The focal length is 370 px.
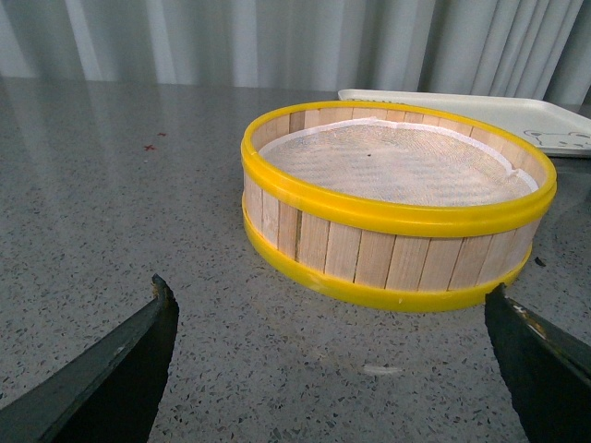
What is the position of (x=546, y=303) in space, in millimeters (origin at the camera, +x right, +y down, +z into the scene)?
(154, 47, 223)

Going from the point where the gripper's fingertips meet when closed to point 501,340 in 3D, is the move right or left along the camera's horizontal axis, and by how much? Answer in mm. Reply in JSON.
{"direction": "right", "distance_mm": 43}

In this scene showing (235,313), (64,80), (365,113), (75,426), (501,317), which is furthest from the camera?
(64,80)

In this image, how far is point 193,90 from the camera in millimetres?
675

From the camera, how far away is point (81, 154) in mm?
386

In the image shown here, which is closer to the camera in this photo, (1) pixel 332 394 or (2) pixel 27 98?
(1) pixel 332 394

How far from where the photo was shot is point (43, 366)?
0.17 meters

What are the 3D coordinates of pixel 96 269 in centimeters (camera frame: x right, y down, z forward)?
(-12.4, 2.7, 22.9)

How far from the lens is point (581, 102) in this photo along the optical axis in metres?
0.76

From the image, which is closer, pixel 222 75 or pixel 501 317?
pixel 501 317

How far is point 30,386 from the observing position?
161 millimetres

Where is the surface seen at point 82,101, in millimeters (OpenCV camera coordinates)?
(-333, -196, 573)

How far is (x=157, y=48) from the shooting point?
66.3 centimetres

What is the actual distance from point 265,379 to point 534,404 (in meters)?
0.11

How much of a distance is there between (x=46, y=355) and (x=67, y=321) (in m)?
0.02

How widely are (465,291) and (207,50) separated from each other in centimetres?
66.2

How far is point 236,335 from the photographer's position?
0.19 meters

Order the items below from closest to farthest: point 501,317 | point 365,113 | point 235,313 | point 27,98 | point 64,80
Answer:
point 501,317 < point 235,313 < point 365,113 < point 27,98 < point 64,80

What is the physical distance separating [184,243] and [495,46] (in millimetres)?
685

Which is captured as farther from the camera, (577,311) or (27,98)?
(27,98)

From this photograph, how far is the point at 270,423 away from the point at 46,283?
0.16 meters

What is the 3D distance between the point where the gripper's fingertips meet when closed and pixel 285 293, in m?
0.12

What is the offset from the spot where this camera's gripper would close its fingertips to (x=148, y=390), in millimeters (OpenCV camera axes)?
(-42, 16, -19)

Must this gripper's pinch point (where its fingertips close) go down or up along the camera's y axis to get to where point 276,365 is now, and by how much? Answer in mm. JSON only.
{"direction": "down", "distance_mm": 45}

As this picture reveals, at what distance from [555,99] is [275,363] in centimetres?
86.8

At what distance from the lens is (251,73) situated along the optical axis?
0.69 m

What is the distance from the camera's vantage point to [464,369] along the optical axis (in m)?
0.18
